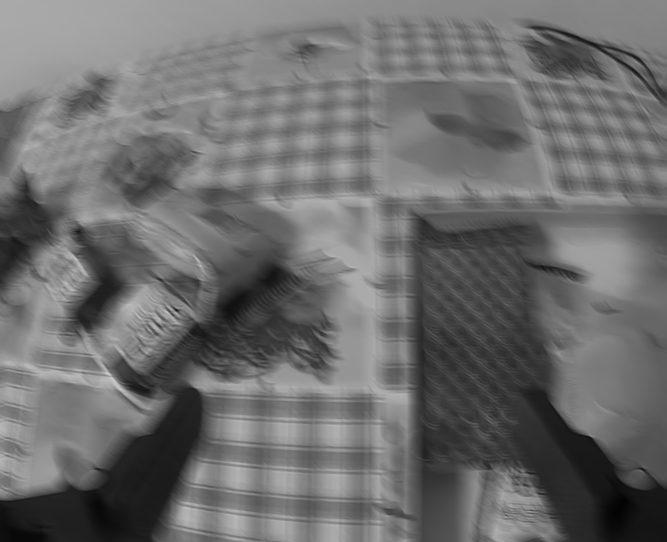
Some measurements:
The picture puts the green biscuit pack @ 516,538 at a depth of 14 centimeters.
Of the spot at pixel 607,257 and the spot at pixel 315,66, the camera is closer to the spot at pixel 607,257.
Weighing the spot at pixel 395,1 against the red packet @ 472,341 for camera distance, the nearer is the red packet @ 472,341.
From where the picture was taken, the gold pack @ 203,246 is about 22 centimeters away.
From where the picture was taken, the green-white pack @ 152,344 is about 21 centimeters away.
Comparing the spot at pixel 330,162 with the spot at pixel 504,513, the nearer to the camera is the spot at pixel 504,513.
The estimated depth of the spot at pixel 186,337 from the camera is 21 centimeters.
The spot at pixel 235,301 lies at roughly 24 centimeters from the camera.
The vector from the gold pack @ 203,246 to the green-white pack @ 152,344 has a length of 6 centimeters.
